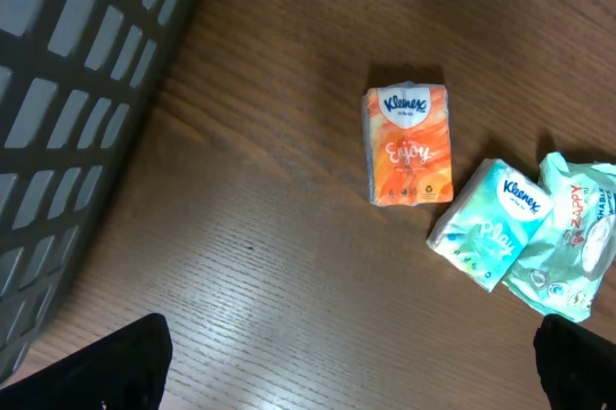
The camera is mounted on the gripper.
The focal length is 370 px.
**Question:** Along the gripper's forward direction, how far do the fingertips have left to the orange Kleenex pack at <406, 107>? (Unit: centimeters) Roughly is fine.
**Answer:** 16 cm

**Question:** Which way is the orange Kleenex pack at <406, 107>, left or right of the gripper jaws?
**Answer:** Right

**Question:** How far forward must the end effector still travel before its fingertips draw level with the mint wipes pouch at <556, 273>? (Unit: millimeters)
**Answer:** 132 mm

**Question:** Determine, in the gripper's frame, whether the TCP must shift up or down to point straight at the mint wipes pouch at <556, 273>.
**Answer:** Down

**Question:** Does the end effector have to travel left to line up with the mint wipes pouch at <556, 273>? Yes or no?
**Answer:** No

